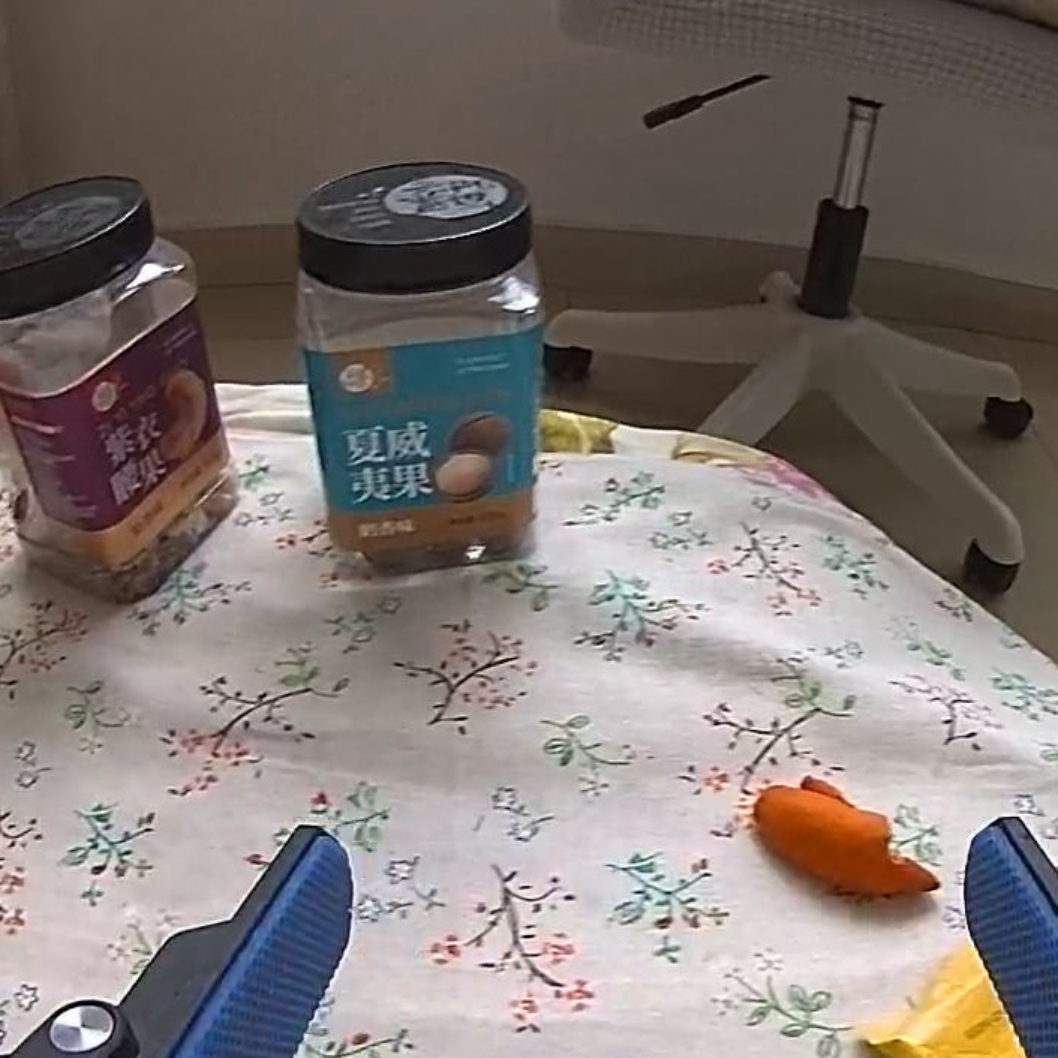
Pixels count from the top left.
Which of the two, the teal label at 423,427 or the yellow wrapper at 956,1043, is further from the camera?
teal label
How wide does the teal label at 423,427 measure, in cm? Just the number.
8.8
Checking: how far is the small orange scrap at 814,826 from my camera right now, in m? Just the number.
0.309
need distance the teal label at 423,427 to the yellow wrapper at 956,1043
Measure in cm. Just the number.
29.2
